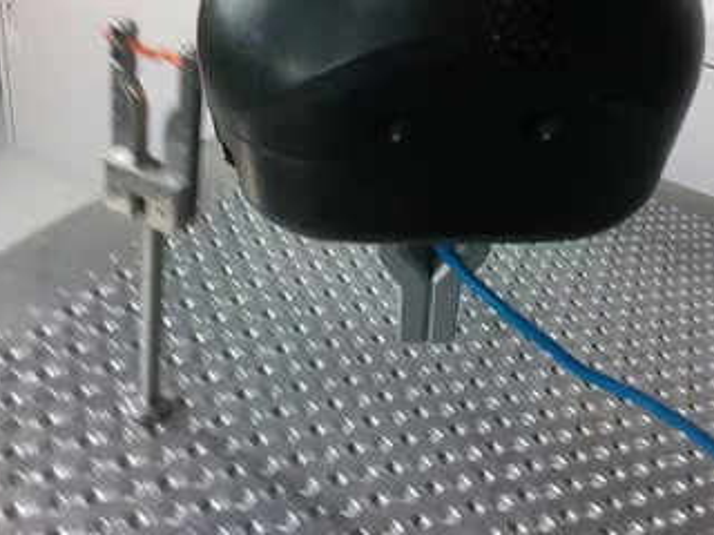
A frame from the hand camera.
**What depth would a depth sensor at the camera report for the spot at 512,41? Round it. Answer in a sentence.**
The depth at the spot at 512,41 is 0.07 meters.

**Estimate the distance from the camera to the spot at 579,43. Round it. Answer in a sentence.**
The spot at 579,43 is at a depth of 0.07 meters.

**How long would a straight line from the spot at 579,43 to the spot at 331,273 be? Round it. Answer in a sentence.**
A string stretched from the spot at 579,43 to the spot at 331,273 would measure 0.36 meters.

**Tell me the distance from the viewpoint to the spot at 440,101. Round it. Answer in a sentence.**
The range from the camera to the spot at 440,101 is 0.08 meters.

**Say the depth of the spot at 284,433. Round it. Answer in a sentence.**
The spot at 284,433 is at a depth of 0.32 meters.

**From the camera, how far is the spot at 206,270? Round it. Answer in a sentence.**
Relative to the camera, the spot at 206,270 sits at a depth of 0.41 meters.

